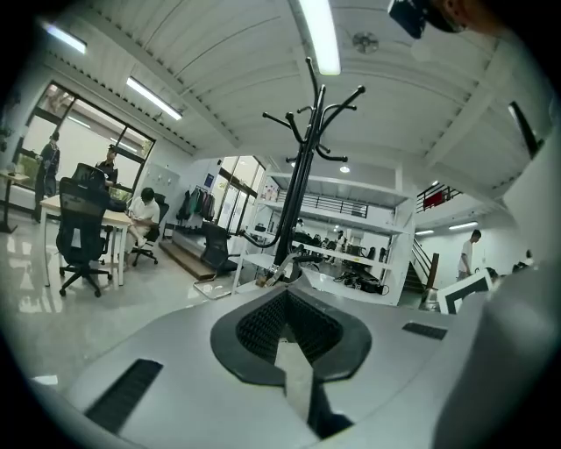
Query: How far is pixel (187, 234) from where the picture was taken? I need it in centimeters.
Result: Somewhere near 346.1 cm.
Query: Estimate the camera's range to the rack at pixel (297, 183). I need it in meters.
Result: Around 0.357 m.
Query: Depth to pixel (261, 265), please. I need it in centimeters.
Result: About 158.7 cm from the camera.
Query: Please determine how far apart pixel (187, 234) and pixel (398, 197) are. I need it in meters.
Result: They're about 4.813 m apart.
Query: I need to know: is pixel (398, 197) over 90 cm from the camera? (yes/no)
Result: Yes
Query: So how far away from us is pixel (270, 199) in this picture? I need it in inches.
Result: 66.5 in from the camera.
